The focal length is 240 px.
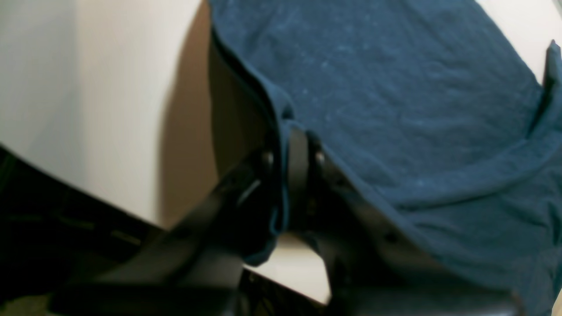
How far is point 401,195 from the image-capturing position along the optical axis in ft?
0.727

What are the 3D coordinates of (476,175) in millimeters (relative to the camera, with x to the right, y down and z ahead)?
(210, 16, 260)

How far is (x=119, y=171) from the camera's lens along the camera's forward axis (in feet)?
0.523

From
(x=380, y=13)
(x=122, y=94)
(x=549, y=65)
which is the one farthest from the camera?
(x=549, y=65)

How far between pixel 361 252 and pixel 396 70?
220 mm

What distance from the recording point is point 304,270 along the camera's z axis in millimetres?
203

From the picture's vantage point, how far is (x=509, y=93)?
11.45 inches

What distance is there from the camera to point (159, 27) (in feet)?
0.562

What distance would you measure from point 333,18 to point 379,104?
8.8 centimetres

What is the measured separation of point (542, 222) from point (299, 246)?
0.311 meters

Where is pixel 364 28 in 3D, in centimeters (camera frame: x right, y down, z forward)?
(7.3, -12.3, 22.2)

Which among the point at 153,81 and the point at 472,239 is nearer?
the point at 153,81

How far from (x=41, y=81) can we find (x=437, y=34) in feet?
1.127

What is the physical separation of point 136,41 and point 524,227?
43.3cm

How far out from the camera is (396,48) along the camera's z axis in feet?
0.767

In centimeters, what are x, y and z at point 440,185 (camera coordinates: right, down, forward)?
(15.6, 2.6, 24.0)

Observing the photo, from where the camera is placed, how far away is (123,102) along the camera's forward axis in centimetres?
16.2

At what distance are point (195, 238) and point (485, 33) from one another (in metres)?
0.383

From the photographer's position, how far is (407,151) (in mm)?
231

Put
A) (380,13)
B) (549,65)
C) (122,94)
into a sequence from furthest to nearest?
1. (549,65)
2. (380,13)
3. (122,94)

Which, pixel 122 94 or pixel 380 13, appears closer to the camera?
pixel 122 94

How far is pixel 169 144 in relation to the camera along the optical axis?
17.0 cm

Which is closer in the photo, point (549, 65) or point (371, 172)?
point (371, 172)
